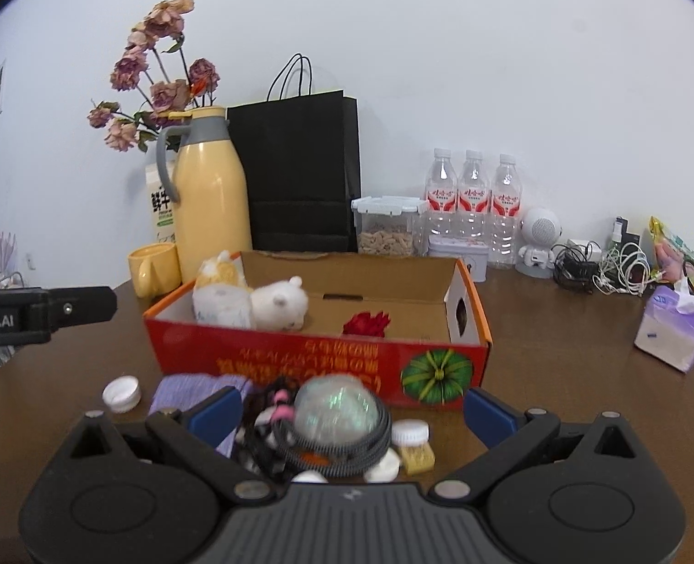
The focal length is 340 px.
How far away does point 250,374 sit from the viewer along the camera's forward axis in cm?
30.1

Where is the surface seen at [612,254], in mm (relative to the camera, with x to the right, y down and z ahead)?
(538, -69, 538)

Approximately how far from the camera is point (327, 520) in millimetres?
46

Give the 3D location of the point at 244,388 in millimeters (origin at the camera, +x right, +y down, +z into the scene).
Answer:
(-84, 85, 259)

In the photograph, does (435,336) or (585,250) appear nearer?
(435,336)

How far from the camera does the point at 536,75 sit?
20.38 inches

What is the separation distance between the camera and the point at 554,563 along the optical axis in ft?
0.097

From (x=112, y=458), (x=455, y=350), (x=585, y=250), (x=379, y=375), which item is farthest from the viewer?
(x=585, y=250)

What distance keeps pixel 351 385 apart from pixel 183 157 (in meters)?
0.474

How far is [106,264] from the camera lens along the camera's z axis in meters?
0.970

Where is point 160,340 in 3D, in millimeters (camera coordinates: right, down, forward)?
(-191, 56, 308)

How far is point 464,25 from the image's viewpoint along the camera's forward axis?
0.517 metres

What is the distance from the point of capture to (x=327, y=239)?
2.063 feet

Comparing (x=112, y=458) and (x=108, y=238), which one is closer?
(x=112, y=458)

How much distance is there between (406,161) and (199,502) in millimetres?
687

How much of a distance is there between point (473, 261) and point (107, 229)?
42.55 inches

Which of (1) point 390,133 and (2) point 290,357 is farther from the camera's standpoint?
(1) point 390,133

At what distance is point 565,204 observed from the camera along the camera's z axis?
59.4cm

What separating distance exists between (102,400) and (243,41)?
2.536 ft

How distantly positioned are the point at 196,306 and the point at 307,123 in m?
0.402

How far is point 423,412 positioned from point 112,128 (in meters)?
0.729

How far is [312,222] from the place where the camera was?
62.6 cm

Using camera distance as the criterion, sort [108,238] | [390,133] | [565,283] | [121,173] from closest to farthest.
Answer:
[565,283]
[390,133]
[121,173]
[108,238]
